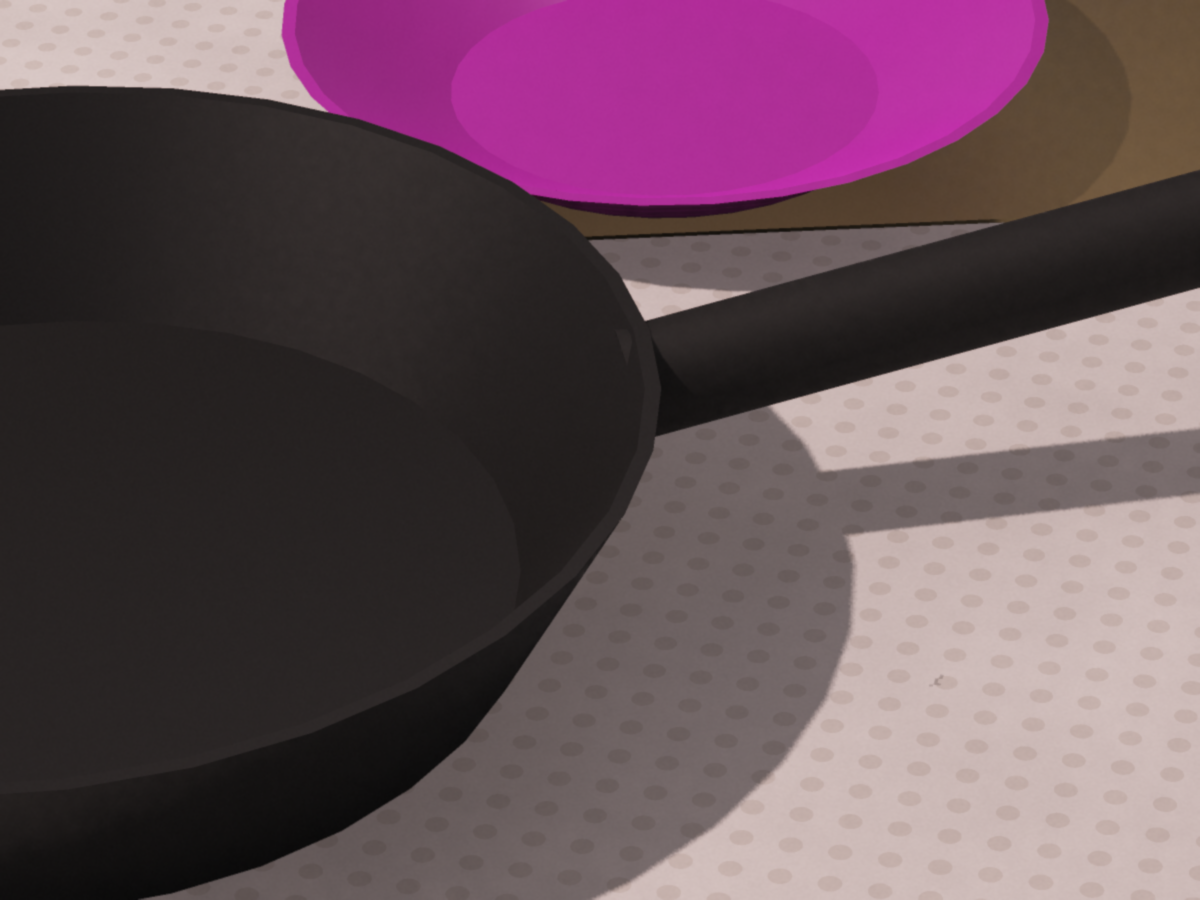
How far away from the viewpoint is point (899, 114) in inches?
38.28

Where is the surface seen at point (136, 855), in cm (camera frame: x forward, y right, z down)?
(74.4, -7.9, 6.9)

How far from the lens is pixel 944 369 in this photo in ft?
2.953

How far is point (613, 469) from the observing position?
2.640 feet

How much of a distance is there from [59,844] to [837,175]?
27.0cm

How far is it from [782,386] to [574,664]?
67 millimetres

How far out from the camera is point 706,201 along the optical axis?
910 millimetres

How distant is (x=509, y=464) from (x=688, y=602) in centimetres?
5.0

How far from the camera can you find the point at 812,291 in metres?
0.829

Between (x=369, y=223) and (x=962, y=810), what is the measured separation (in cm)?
19.5

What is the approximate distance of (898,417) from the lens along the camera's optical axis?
2.904 feet

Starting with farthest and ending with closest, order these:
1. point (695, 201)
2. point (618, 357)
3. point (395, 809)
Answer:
point (695, 201) → point (618, 357) → point (395, 809)

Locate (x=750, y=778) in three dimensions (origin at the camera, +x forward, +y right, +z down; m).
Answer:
(0.787, 0.027, 0.059)

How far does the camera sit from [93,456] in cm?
87.0

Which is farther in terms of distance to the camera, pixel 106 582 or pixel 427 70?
pixel 427 70

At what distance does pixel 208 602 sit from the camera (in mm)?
828

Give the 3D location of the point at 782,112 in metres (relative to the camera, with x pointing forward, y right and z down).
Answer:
(0.981, 0.041, -0.076)

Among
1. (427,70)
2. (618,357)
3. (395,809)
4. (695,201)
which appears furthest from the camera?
(427,70)

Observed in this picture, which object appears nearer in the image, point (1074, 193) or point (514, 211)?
point (514, 211)

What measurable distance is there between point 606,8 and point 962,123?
0.119m

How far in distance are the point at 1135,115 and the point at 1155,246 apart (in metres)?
0.162

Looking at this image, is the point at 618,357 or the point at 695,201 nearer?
the point at 618,357

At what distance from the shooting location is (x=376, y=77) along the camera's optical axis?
0.979 meters
